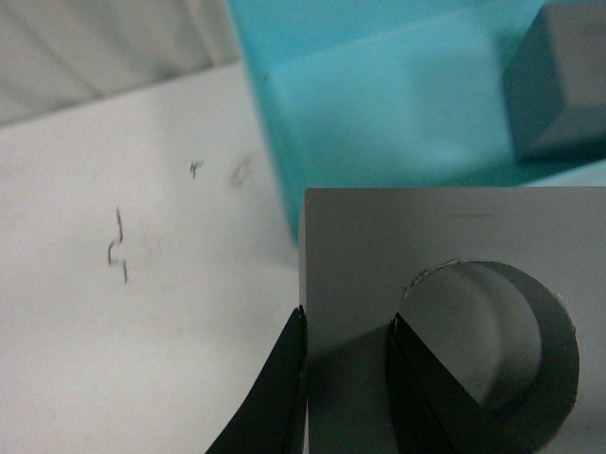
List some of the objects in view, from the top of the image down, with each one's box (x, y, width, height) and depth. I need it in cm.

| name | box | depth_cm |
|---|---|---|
| white curtain | [0, 0, 238, 124] | 32.0 |
| blue tray | [229, 0, 355, 237] | 35.4 |

